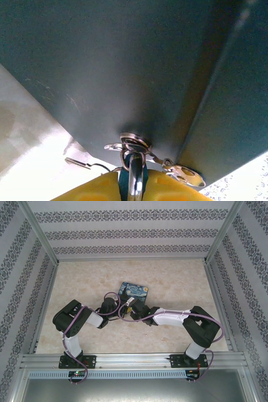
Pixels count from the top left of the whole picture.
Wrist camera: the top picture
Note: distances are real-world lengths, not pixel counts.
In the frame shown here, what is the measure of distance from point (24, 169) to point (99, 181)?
42mm

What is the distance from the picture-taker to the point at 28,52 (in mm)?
55

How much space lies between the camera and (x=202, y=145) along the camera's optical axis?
68mm

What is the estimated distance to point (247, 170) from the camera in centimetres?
63.6

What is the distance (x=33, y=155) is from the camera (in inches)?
3.95

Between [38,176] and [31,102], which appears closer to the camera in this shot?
[31,102]

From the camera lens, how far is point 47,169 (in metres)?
0.115

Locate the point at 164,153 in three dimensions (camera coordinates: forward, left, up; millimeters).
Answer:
(84, -12, -21)

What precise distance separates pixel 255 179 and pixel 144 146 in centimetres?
68.8

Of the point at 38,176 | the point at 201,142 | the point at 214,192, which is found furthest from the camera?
the point at 214,192

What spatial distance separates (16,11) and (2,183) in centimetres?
7.5

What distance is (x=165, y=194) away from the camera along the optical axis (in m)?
0.071

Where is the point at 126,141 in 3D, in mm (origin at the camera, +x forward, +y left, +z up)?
(80, 3, -15)

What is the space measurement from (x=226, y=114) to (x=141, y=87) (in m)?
0.021

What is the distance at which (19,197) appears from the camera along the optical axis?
0.100 meters

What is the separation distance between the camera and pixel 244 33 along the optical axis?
0.107 feet
